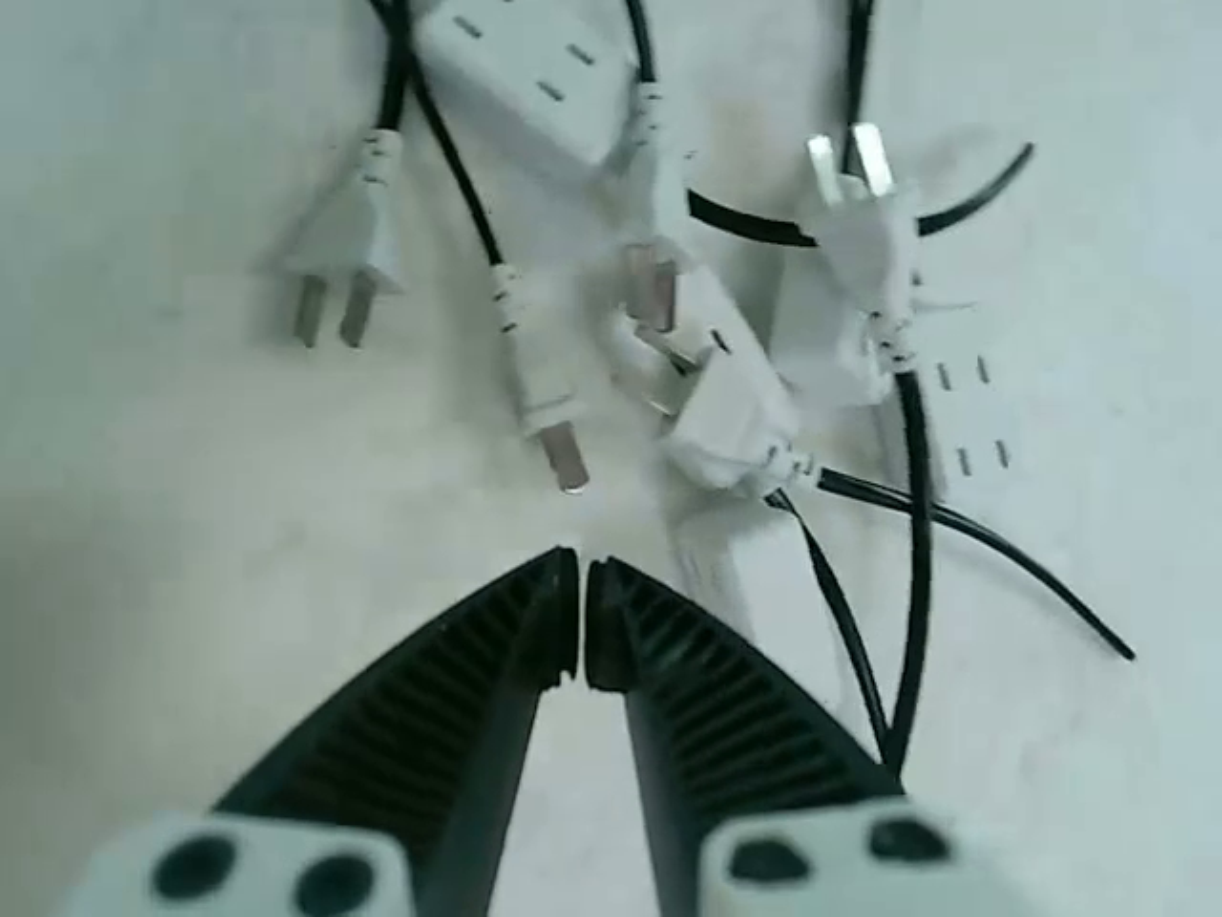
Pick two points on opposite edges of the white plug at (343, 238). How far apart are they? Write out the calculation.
True span ≈ 2.1 cm
Edges: (298, 239), (399, 238)
Span in pixels = √((399 - 298)² + (239 - 238)²) = 101 px
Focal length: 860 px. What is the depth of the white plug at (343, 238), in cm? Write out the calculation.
Depth = focal length × true span / span in pixels = 860 × 2.1 / 101 = 17.9 cm
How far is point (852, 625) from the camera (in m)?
0.22
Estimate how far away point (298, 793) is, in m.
0.08
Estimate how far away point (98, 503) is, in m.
0.17
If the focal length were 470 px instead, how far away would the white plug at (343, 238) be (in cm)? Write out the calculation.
Depth = focal length × true span / span in pixels = 470 × 2.1 / 101 = 9.8 cm
